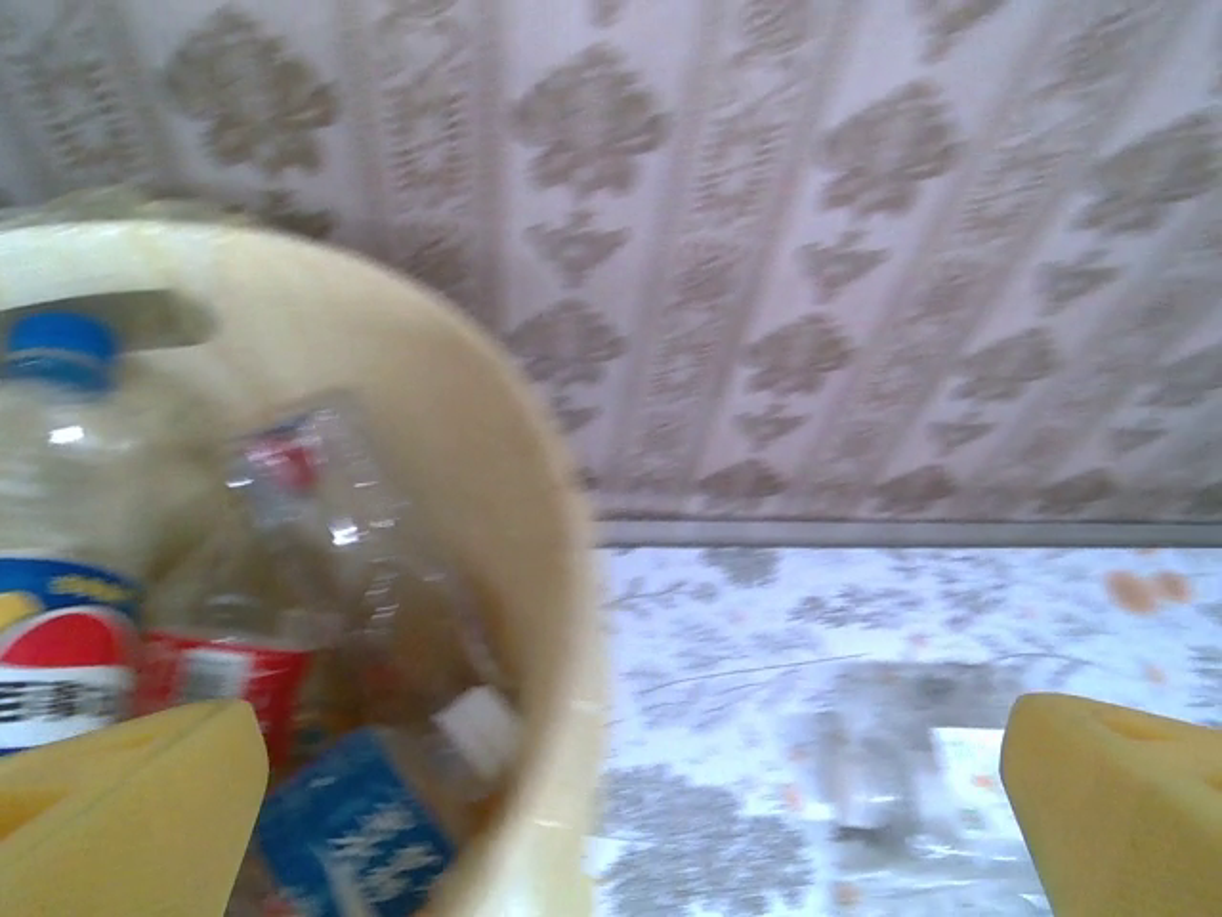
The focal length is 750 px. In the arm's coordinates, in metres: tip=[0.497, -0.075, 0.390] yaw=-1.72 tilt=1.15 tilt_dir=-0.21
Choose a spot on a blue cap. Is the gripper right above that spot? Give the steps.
Blue cap: at (62, 352)
Going straight down, the gripper lands at: (577, 865)
Error right in the image ≈ -0.180 m
Error up in the image ≈ 0.155 m
Image right, in the arm's axes = (cos(yaw), sin(yaw)) = (cos(-1.72), sin(-1.72)) = (-0.149, -0.989)
Image up, in the arm's axes = (-sin(yaw), cos(yaw)) = (0.989, -0.149)
Move = error right × image right + error up × image up = -0.180 × (-0.149, -0.989) + 0.155 × (0.989, -0.149) = (0.180, 0.155) m
Goal = tip + move = (0.497, -0.075) + (0.180, 0.155) = (0.677, 0.080) m
Length of the move = √(0.180² + 0.155²) = 0.238 m
Lined up (within 0.02 m)? 0.238 ≥ 0.02, so no
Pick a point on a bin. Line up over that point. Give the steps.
Bin: at (526, 497)
Going straight down, the gripper lands at: (577, 865)
Error right in the image ≈ -0.018 m
Error up in the image ≈ 0.105 m
Image right, in the arm's axes = (cos(yaw), sin(yaw)) = (cos(-1.72), sin(-1.72)) = (-0.149, -0.989)
Image up, in the arm's axes = (-sin(yaw), cos(yaw)) = (0.989, -0.149)
Move = error right × image right + error up × image up = -0.018 × (-0.149, -0.989) + 0.105 × (0.989, -0.149) = (0.107, 0.002) m
Goal = tip + move = (0.497, -0.075) + (0.107, 0.002) = (0.604, -0.073) m
Length of the move = √(0.107² + 0.002²) = 0.107 m
Lined up before moving (within 0.02 m)? 0.107 ≥ 0.02, so no
